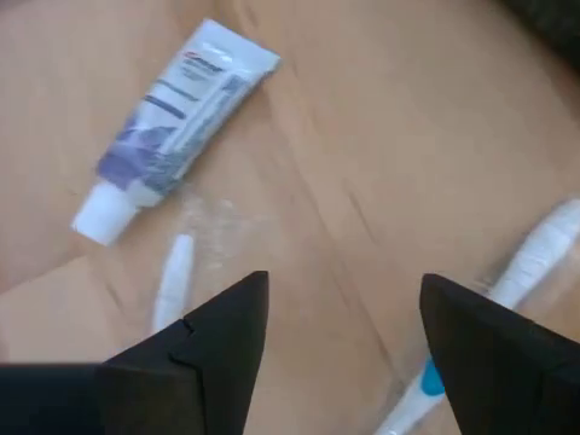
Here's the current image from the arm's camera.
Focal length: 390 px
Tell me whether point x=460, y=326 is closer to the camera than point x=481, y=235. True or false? true
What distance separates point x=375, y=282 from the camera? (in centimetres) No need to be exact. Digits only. 15
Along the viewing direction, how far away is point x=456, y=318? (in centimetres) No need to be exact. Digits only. 8
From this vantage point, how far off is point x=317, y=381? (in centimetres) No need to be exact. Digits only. 15
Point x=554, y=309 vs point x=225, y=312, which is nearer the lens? point x=225, y=312
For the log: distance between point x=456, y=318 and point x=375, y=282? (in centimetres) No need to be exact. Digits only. 7
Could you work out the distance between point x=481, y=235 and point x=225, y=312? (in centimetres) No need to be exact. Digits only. 11
